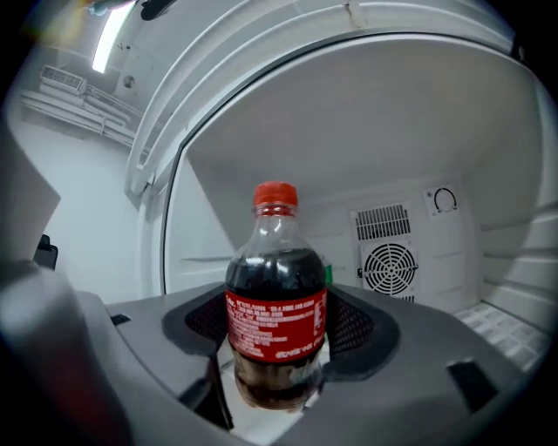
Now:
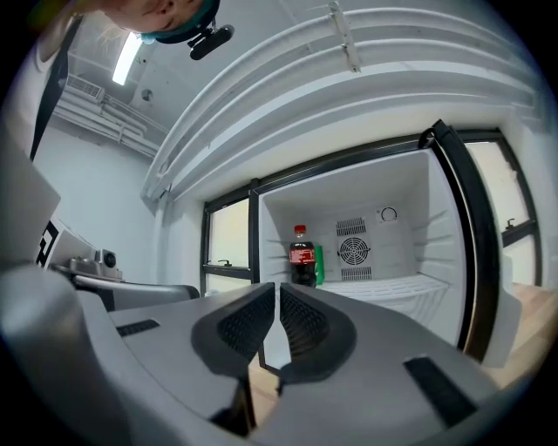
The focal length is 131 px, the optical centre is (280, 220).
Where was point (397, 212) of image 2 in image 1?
[456, 196]
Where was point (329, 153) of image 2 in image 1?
hidden
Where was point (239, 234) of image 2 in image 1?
hidden
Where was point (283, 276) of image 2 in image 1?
hidden
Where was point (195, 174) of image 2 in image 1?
[177, 163]
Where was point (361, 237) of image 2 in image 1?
[404, 243]
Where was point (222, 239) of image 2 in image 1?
hidden
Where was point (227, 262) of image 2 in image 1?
hidden
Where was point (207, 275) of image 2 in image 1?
hidden
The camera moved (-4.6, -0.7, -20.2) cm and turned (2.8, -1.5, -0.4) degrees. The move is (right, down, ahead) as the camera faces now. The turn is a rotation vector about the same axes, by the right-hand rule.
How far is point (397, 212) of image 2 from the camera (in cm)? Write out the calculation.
Same point in image 1: (456, 196)
Lens distortion: too large to triangulate
Estimated depth ≈ 31.1 cm
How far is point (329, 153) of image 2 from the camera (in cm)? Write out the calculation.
Same point in image 1: hidden, so can't triangulate
Estimated depth ≈ 95.4 cm
